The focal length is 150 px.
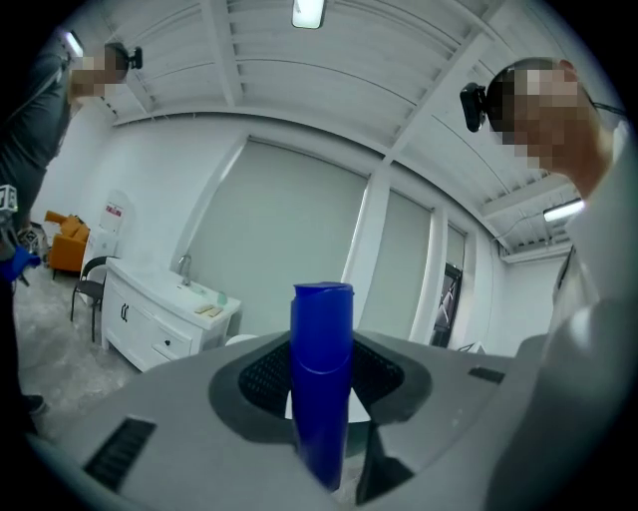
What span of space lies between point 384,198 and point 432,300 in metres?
1.273

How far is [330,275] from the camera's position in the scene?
4.777 feet

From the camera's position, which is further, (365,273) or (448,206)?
(448,206)

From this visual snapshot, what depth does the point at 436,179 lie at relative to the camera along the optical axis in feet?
4.823

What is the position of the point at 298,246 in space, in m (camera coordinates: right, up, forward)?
(-0.196, 0.097, 1.443)

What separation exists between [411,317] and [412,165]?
179.3 centimetres

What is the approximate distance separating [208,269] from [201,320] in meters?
0.793

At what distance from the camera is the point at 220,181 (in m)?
1.392

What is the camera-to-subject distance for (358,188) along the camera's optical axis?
165.5 centimetres

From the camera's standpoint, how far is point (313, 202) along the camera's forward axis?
1534 millimetres

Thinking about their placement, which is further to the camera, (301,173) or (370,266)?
(301,173)

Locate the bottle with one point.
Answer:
(322, 399)

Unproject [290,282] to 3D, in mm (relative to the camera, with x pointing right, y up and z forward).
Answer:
(-265, -252, 1383)

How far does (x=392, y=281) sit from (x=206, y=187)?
2178 millimetres

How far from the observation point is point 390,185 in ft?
5.613

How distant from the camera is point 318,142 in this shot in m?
1.456

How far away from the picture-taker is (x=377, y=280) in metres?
1.508
